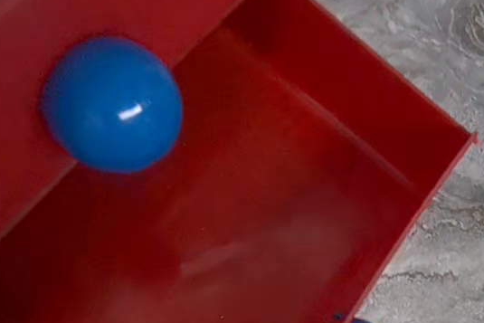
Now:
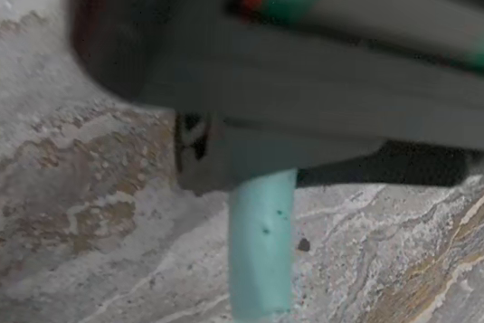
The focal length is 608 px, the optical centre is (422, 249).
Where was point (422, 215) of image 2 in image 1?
out of view
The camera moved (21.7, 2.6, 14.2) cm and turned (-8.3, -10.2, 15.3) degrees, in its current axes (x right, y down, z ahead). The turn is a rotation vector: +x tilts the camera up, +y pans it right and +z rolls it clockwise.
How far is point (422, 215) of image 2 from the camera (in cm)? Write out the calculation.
Match in image 1: out of view, so can't triangulate
Depth by eye ≈ 21.8 cm
